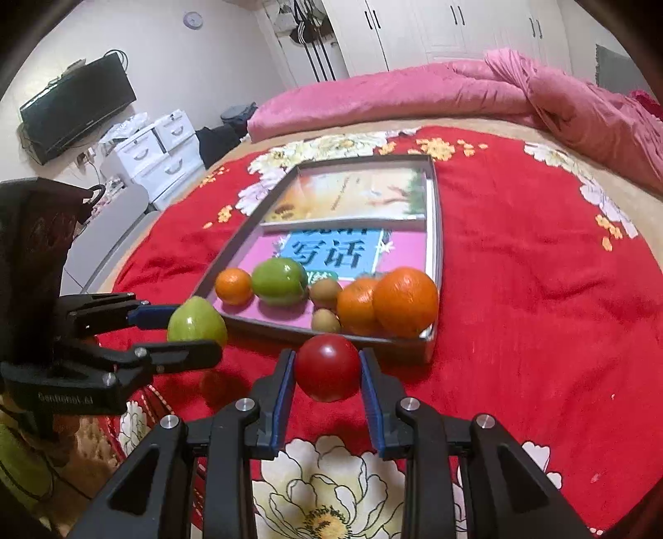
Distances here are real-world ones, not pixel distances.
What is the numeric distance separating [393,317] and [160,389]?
0.780ft

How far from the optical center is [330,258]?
0.843 ft

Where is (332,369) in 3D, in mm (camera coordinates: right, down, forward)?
(2, 33, 102)

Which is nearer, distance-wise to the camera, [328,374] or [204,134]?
[328,374]

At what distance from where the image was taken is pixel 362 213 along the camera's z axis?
279 millimetres

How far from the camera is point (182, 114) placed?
111.0 cm

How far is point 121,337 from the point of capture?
272 mm

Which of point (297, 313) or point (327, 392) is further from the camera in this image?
point (297, 313)

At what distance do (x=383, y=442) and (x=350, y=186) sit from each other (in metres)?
0.330

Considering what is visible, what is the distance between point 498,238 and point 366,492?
0.802 ft

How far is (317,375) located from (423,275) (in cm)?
8.7

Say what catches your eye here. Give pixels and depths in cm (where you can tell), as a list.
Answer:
- TV [79,107]
- red tomato [327,367]: 10.2 cm
- green fruit [197,326]: 13.9 cm

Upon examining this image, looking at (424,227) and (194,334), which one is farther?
(424,227)

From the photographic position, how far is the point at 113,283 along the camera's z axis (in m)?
0.426

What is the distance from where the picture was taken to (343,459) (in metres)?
0.138

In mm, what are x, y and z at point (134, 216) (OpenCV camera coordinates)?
(-992, -376, 976)

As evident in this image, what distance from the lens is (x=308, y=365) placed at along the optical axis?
10.5 centimetres

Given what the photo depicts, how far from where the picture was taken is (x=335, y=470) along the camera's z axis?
0.134 m
